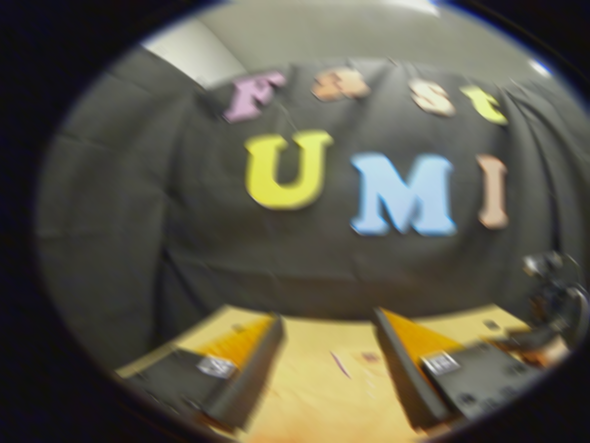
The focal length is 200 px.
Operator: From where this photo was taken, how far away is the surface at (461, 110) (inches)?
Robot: Roughly 23.8 inches
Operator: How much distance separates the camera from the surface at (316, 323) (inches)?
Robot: Roughly 24.8 inches
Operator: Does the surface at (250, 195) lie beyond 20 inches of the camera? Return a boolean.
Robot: True
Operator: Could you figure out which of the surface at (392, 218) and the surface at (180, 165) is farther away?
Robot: The surface at (180, 165)
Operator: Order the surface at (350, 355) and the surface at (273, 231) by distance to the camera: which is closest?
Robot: The surface at (350, 355)
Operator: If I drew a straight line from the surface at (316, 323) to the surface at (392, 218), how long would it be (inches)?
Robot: Roughly 21.1 inches
